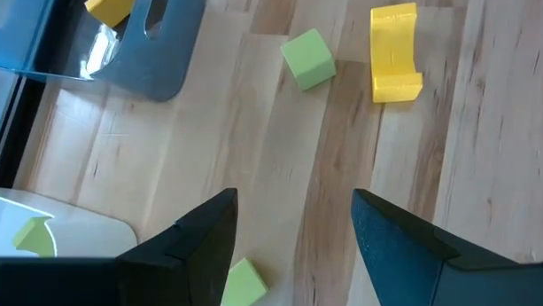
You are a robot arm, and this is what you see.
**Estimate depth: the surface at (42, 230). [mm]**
259 millimetres.

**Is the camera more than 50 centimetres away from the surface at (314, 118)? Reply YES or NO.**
NO.

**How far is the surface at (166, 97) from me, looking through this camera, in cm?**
26.8 centimetres.

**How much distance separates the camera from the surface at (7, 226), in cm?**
30.0 centimetres.

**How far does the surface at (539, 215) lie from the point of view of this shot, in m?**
0.177 metres.

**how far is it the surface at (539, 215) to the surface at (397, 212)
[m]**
0.162 metres.

